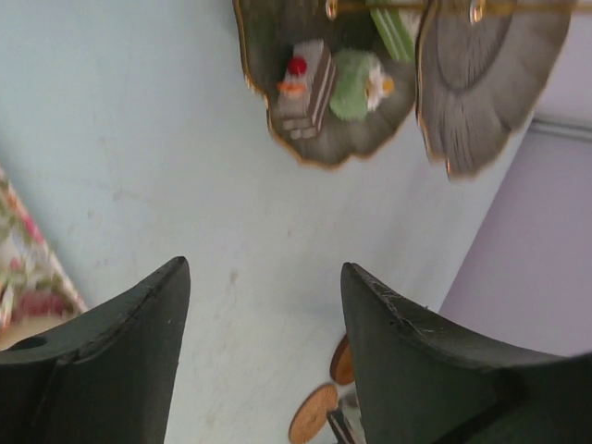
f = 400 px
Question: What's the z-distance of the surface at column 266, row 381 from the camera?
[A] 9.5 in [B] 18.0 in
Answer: B

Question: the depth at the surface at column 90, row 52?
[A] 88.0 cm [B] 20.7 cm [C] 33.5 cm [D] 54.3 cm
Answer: B

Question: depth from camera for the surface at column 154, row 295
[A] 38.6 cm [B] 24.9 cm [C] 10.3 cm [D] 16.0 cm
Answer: C

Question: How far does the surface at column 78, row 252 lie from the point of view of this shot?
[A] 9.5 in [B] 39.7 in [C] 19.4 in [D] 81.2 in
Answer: A

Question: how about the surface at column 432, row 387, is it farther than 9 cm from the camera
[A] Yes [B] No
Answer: B

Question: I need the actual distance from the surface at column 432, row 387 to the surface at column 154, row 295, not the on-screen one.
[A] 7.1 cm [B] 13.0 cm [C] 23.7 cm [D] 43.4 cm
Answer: A

